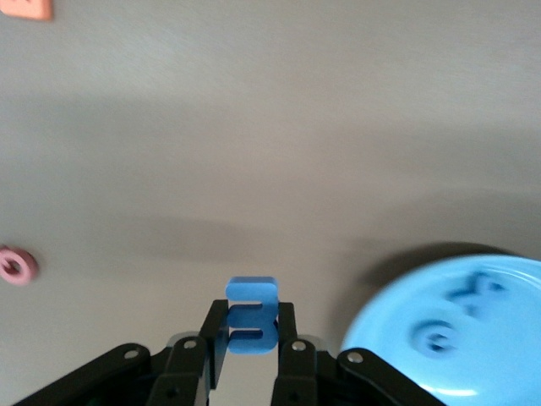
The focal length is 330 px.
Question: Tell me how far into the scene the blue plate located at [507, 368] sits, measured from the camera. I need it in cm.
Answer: Approximately 26.0cm.

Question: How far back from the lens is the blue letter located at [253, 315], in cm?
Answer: Roughly 14.6cm.

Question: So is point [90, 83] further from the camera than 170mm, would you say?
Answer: yes

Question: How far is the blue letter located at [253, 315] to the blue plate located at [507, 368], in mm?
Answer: The distance is about 241mm.

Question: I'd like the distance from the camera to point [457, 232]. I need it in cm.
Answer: About 23.6cm.

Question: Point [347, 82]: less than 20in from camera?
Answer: yes

